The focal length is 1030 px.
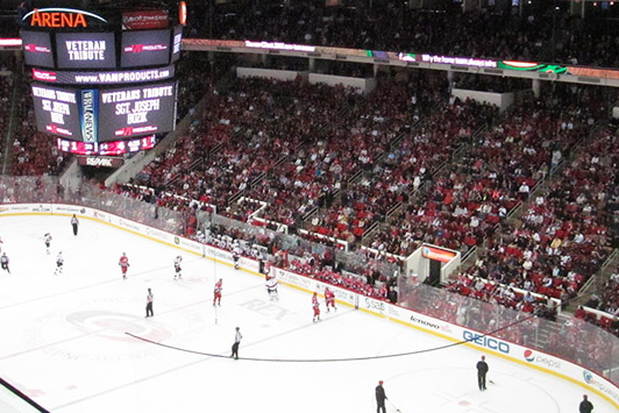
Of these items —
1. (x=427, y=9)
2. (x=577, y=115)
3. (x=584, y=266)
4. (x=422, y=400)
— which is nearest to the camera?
(x=422, y=400)

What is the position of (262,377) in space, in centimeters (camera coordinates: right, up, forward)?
(-104, -375, 2271)

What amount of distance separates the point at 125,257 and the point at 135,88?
27.1 ft

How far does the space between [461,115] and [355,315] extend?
11.3 metres

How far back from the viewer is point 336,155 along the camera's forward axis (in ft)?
119

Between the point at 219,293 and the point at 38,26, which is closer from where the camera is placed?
the point at 38,26

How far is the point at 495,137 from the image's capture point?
3385 centimetres

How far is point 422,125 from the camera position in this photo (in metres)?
36.2

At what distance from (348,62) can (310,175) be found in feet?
28.5

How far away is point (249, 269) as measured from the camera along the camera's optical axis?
30.8m

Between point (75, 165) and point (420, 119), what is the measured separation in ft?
45.5

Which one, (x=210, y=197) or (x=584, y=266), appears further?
(x=210, y=197)

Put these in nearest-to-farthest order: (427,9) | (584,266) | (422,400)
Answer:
(422,400) < (584,266) < (427,9)

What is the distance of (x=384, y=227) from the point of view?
3097 centimetres

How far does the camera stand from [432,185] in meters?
32.4

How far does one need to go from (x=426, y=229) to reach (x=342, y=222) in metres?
3.07

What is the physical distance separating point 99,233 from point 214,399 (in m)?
15.2

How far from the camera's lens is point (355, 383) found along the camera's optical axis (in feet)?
73.9

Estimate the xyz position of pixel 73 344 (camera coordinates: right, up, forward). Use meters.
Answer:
(-5.59, -3.29, 24.22)

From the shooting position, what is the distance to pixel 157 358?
77.2ft

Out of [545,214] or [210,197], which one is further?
[210,197]

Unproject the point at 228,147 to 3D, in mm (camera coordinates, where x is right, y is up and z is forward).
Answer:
(-3091, 2267, 39209)

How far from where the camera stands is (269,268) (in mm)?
27989
